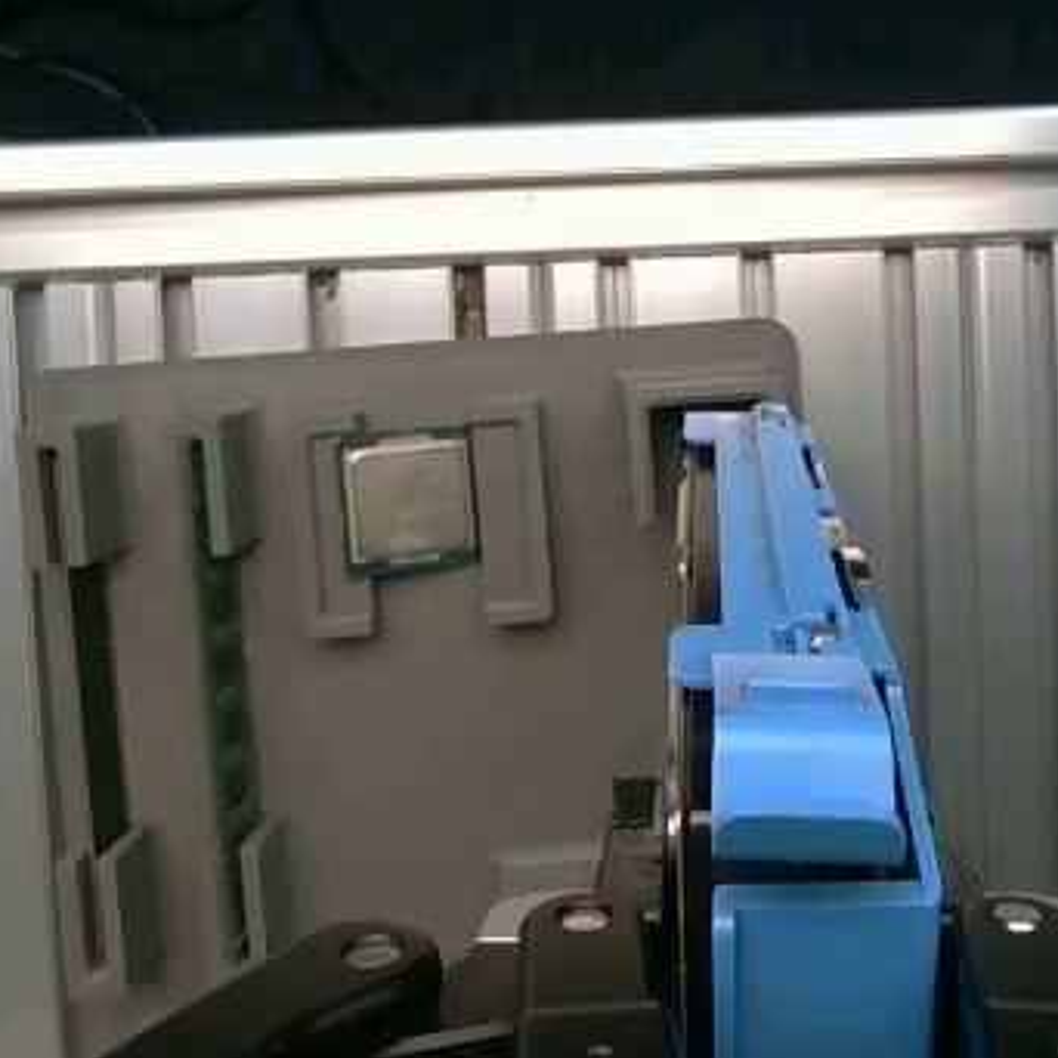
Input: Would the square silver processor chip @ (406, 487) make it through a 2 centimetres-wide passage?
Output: no
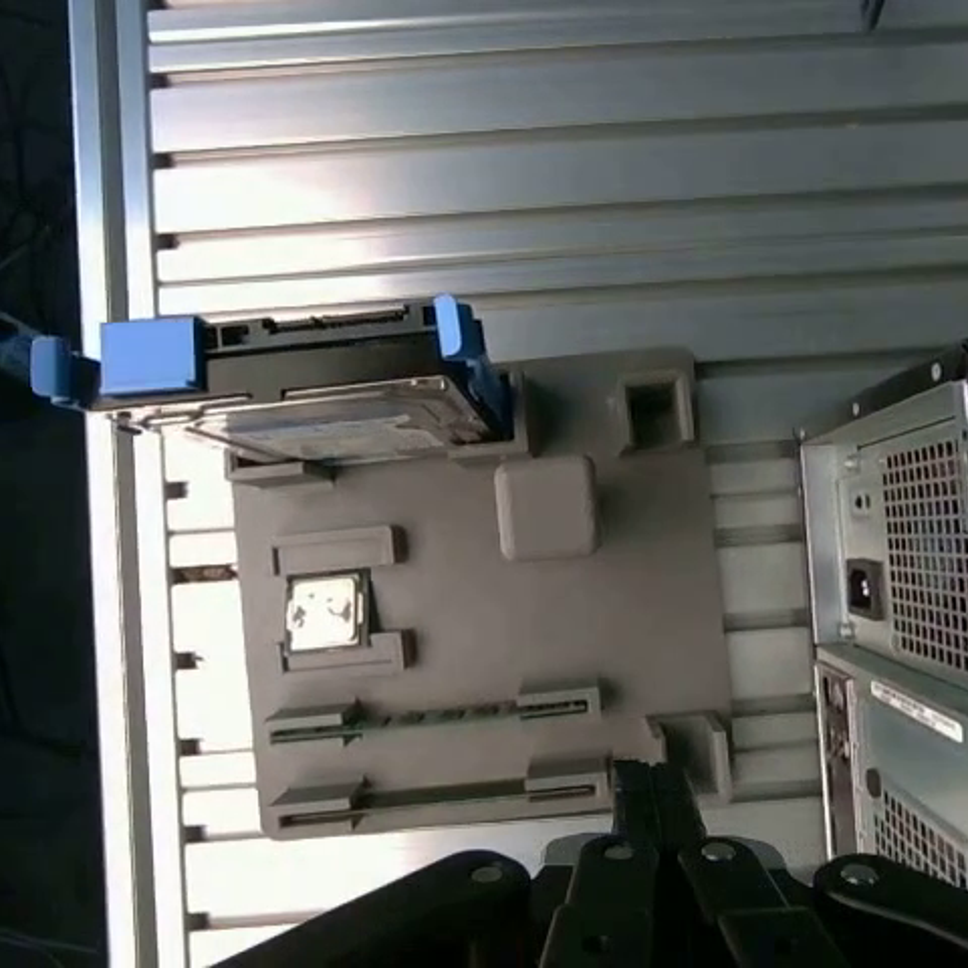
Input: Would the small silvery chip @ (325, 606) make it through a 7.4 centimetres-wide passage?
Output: yes
